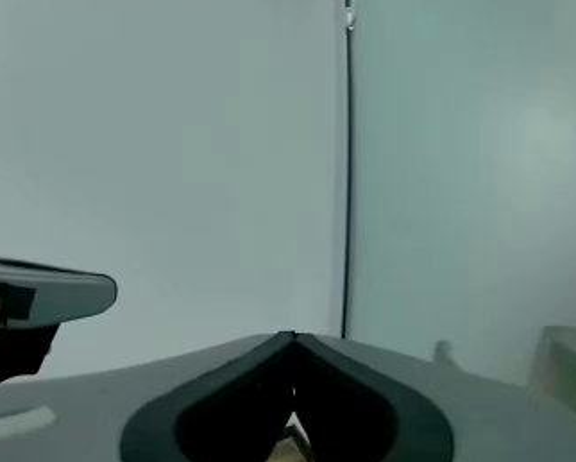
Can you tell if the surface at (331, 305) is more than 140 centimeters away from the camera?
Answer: no
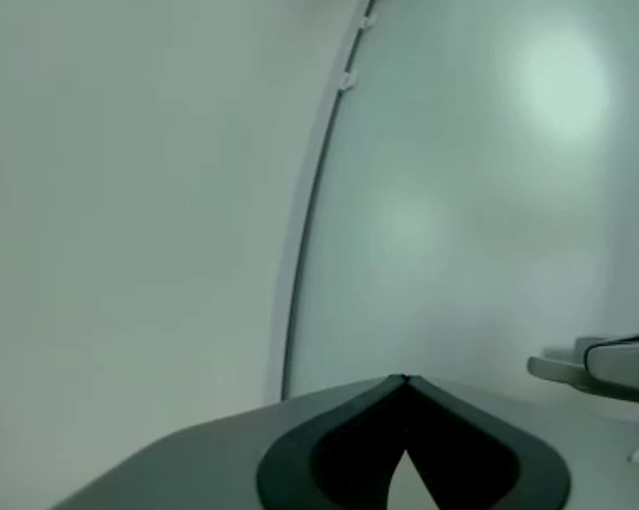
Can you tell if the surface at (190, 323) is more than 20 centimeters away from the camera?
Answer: yes
